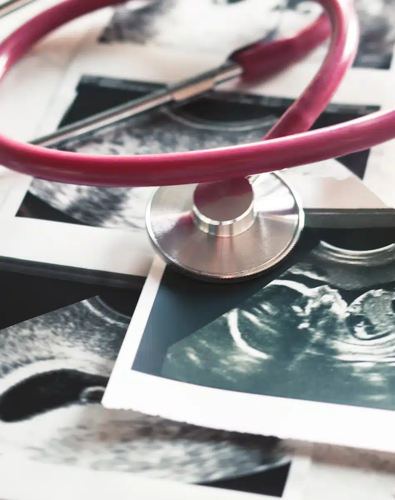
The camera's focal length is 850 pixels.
(1) How far is point x=322, y=284 from where the picture was taken?
Solution: 24.8 cm
(2) Which is further into the scene, the stethoscope chest piece or the stethoscope stem near x=144, y=105?
Solution: the stethoscope stem
(3) Tell me the distance from the viewpoint to point x=147, y=328.
Solution: 24.4 cm
(4) How far off is point x=322, y=284 from the stethoscope stem near x=144, y=105?
Solution: 9.0 cm
(5) what is distance of point x=82, y=293 to the camera
Solution: 25.3 cm
